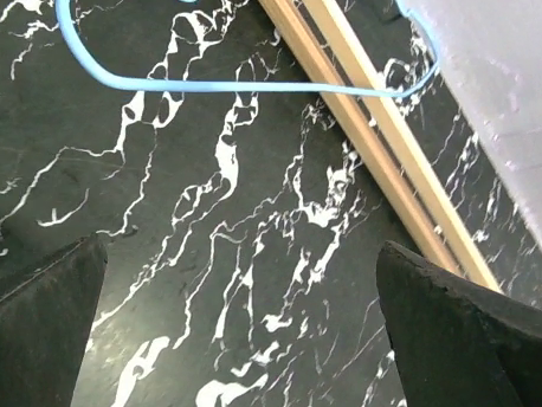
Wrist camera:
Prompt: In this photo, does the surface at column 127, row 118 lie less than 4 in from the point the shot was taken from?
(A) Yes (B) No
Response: (B)

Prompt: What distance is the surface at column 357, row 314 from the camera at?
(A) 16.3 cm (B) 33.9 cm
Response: (B)

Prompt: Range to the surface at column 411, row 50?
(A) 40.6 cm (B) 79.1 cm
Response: (A)

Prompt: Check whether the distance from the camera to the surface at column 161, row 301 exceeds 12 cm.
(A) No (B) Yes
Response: (B)

